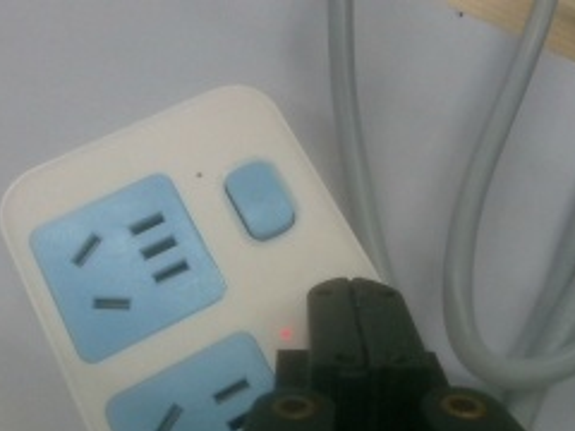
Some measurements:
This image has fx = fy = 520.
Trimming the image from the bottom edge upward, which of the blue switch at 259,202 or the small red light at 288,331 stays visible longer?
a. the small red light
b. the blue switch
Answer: b
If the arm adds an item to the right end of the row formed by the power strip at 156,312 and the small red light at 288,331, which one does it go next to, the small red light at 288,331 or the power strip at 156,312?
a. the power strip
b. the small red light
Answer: b
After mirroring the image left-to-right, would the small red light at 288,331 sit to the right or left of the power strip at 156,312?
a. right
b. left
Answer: b
